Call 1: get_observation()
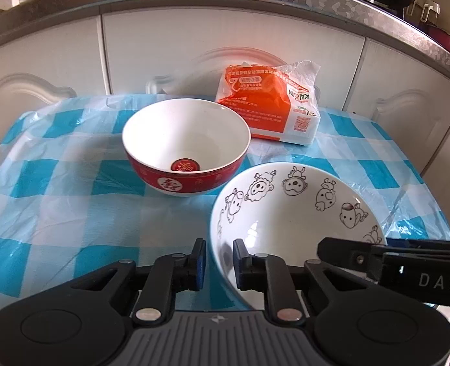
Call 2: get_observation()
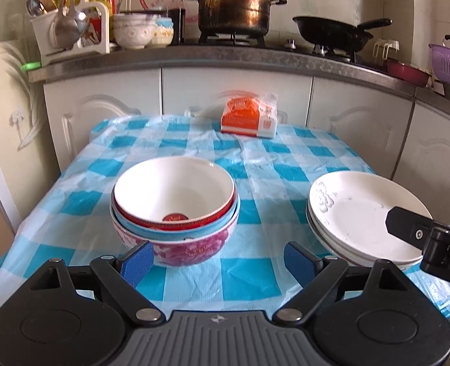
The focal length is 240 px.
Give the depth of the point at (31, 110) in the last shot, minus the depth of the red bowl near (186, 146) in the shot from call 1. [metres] 0.337
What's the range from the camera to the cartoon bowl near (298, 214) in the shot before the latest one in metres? 0.194
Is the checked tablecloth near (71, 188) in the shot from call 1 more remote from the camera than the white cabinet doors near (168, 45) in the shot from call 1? No.
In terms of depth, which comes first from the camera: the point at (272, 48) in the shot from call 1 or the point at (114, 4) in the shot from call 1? point at (114, 4) in the shot from call 1
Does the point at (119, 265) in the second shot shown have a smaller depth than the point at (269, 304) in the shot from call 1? No.
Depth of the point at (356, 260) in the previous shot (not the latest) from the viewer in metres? 0.118
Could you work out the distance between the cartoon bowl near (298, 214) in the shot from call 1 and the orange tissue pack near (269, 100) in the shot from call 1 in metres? 0.137
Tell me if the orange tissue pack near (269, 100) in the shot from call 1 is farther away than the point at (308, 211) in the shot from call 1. Yes.
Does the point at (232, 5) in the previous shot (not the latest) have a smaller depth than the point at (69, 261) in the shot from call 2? No.
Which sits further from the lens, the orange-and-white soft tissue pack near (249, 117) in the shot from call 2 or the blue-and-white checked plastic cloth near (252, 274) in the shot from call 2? orange-and-white soft tissue pack
